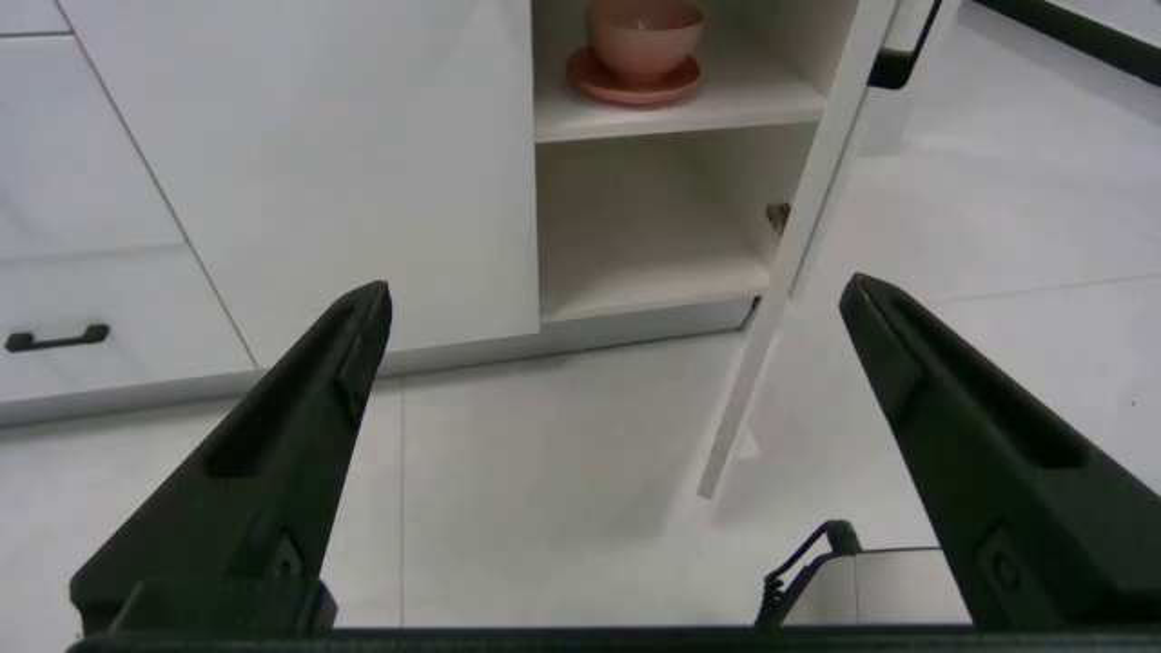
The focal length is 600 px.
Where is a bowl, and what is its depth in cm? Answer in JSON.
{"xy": [655, 53], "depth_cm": 69.7}
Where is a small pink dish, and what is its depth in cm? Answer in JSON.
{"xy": [594, 80], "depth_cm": 71.4}
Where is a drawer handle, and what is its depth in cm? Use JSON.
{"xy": [22, 341], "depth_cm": 67.9}
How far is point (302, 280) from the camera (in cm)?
70.7
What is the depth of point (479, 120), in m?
0.621
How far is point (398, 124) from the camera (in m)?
0.603
